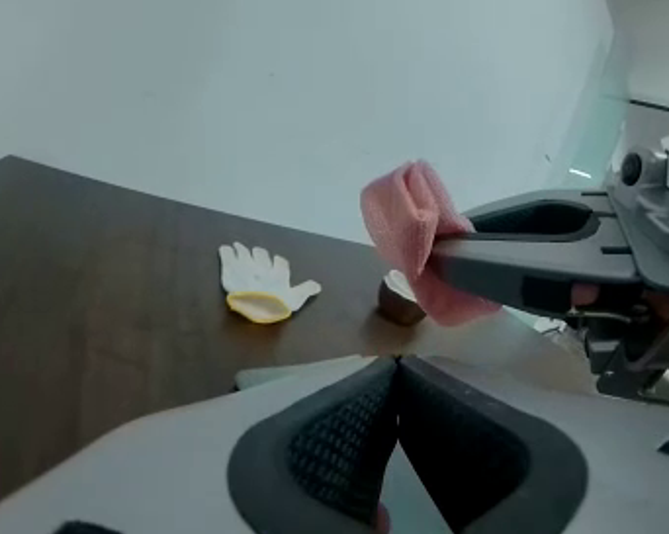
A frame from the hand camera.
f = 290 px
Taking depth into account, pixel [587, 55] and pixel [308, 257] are 1893 millimetres apart.
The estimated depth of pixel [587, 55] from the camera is 1008 millimetres.
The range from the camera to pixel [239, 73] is 534 millimetres.
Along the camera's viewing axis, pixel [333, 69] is 602 millimetres out.
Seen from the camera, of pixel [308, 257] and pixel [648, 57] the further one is pixel [648, 57].
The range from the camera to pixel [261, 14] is 482 millimetres.
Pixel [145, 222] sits 476 millimetres from the camera.
